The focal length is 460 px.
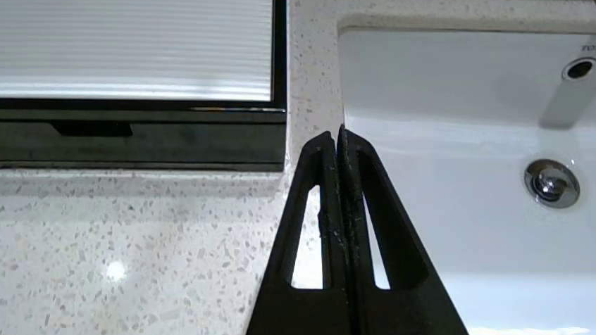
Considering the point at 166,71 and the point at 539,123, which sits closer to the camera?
the point at 166,71

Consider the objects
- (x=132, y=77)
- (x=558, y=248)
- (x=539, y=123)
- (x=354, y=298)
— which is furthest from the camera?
(x=539, y=123)

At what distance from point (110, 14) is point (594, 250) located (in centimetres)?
45.7

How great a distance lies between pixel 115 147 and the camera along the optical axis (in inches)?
10.63

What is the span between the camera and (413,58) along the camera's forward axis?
40.8 cm

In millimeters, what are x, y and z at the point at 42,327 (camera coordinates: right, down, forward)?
(-138, 87, 246)

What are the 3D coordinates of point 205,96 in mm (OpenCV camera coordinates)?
(-50, -38, 245)

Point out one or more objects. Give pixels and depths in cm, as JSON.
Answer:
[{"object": "counter", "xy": [58, 263], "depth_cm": 26.3}]

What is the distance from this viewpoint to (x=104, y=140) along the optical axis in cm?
26.2

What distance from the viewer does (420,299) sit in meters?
0.080

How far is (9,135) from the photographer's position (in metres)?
0.254

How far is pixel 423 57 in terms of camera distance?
40.7 cm

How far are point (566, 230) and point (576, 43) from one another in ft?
0.576

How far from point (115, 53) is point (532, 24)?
333 mm

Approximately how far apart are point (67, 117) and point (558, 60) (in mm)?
408

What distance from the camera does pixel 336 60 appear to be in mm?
357

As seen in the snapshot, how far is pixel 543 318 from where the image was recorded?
1.298ft

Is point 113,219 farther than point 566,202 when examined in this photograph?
No
